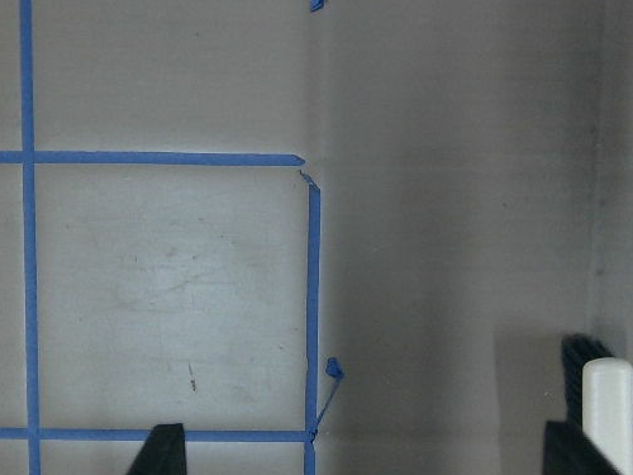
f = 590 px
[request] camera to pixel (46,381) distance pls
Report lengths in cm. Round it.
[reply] Roughly 52 cm.
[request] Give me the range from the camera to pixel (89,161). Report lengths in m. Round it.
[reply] Roughly 0.50 m.
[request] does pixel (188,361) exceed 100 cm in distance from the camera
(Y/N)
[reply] N.
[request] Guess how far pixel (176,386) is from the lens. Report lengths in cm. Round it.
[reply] Roughly 52 cm.
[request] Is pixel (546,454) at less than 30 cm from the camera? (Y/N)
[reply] Y.
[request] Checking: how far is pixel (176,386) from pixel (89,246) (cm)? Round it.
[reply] Roughly 14 cm.
